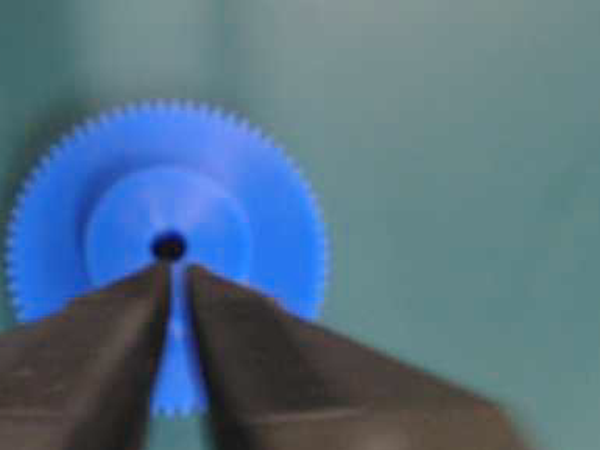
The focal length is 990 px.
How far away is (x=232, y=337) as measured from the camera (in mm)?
120

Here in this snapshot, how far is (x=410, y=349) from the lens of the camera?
30.5 cm

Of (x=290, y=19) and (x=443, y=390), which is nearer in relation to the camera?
(x=443, y=390)

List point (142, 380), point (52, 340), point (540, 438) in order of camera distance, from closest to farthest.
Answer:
point (52, 340) < point (142, 380) < point (540, 438)

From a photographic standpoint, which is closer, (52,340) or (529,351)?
(52,340)

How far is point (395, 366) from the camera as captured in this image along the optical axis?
0.364 ft

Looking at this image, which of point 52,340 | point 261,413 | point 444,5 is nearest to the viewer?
point 261,413

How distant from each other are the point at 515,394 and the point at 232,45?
0.142 m

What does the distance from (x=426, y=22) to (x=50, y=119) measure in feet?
0.426

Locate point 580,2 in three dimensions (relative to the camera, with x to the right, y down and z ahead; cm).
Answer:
(9.6, -7.6, 35.0)

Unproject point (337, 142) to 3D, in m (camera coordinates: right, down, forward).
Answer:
(0.012, -0.026, 0.321)

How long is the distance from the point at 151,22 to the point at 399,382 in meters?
0.245

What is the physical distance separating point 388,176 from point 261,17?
6.9cm

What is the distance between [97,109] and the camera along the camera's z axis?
1.031 feet

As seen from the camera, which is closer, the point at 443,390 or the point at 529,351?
the point at 443,390

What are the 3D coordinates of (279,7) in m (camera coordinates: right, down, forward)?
(-0.007, -0.073, 0.335)

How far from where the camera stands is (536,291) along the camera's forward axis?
12.29 inches

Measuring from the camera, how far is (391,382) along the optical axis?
105 millimetres

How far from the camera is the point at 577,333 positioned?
0.309 metres

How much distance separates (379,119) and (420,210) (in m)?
0.033

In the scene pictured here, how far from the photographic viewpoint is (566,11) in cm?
34.8

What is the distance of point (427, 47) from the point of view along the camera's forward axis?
337 mm

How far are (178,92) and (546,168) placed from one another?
12.1cm
